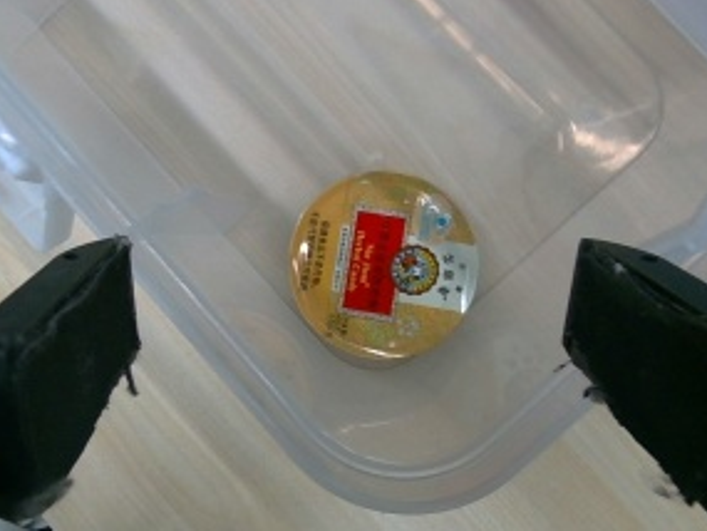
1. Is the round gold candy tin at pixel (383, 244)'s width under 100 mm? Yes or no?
yes
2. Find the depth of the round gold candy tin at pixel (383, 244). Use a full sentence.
The round gold candy tin at pixel (383, 244) appears at a camera distance of 196 mm.
